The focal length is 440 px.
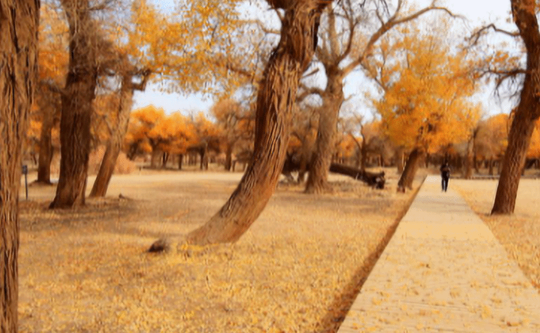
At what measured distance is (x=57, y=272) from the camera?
22.7 feet

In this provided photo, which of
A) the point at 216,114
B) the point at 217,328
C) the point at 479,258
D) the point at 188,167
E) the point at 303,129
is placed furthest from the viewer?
the point at 188,167

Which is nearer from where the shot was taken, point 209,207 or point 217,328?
point 217,328

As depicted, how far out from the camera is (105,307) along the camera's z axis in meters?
5.36

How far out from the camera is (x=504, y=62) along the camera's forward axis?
1327 centimetres

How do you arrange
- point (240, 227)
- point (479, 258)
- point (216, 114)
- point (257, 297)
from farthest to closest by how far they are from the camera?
1. point (216, 114)
2. point (240, 227)
3. point (479, 258)
4. point (257, 297)

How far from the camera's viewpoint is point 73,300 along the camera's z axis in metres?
5.63

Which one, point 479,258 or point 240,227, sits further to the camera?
point 240,227

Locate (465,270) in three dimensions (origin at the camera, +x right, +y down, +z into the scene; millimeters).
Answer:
(3014, 1607, 6380)

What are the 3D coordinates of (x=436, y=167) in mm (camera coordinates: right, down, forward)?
(30194, 652, 77734)

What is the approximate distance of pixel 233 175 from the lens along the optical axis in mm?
42873

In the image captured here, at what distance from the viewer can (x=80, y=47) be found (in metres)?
12.6

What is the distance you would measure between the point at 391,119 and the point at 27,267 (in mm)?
15249

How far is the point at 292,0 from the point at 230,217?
3912 mm

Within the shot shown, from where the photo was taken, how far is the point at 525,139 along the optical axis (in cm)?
1310

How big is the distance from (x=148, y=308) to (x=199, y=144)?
178 ft

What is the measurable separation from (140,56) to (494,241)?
35.4 feet

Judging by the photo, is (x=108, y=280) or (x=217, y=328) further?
(x=108, y=280)

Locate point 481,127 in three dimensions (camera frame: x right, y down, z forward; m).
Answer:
(22.71, -3.92, 46.11)

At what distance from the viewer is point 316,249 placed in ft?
28.9

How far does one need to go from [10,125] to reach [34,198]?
16.6 metres

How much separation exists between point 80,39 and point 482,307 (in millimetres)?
11773

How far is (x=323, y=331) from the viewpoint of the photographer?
4.72m
